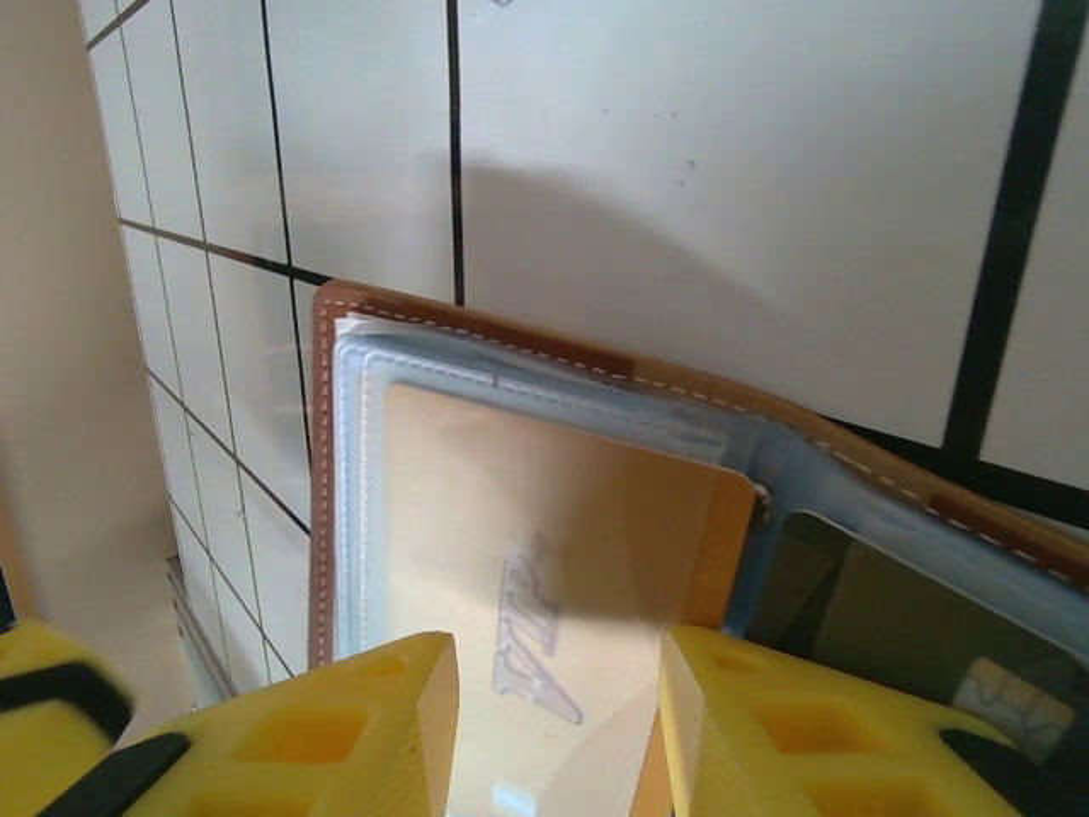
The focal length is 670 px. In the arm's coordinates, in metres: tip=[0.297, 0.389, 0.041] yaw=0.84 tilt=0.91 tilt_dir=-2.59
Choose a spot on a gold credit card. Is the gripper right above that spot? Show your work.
Gold credit card: at (545, 564)
Where the gripper would land: (598, 644)
Error right in the picture ≈ -0.008 m
Error up in the picture ≈ 0.010 m
Picture right, in the arm's axes = (cos(yaw), sin(yaw)) = (cos(0.84), sin(0.84)) = (0.667, 0.745)
Picture up, in the arm's axes = (-sin(yaw), cos(yaw)) = (-0.745, 0.667)
Move = error right · picture right + error up · picture up = -0.008 · (0.667, 0.745) + 0.010 · (-0.745, 0.667) = (-0.013, 0.001) m
Target = tip + move = (0.297, 0.389) + (-0.013, 0.001) = (0.284, 0.390) m
Distance to move = √((-0.013)² + 0.001²) = 0.013 m
Lined up (within 0.02 m)? 0.013 < 0.02, so yes
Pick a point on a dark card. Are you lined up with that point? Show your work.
Dark card: at (885, 632)
Where the gripper would land: (598, 644)
Error right in the picture ≈ 0.035 m
Error up in the picture ≈ 0.014 m
Picture right, in the arm's axes = (cos(yaw), sin(yaw)) = (cos(0.84), sin(0.84)) = (0.667, 0.745)
Picture up, in the arm's axes = (-sin(yaw), cos(yaw)) = (-0.745, 0.667)
Move = error right · picture right + error up · picture up = 0.035 · (0.667, 0.745) + 0.014 · (-0.745, 0.667) = (0.013, 0.035) m
Target = tip + move = (0.297, 0.389) + (0.013, 0.035) = (0.310, 0.424) m
Distance to move = √(0.013² + 0.035²) = 0.037 m
Lined up (within 0.02 m)? 0.037 ≥ 0.02, so no
